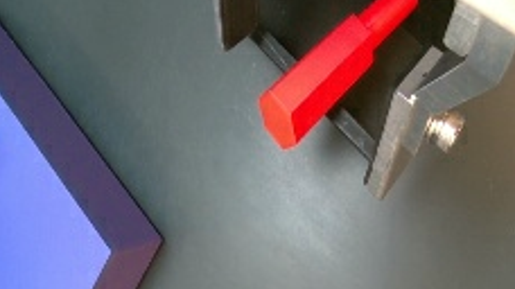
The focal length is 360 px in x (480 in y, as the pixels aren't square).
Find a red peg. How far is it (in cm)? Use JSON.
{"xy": [297, 102], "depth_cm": 14.1}
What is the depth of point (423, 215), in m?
0.203
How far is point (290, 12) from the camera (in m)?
0.222
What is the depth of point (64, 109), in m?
0.271
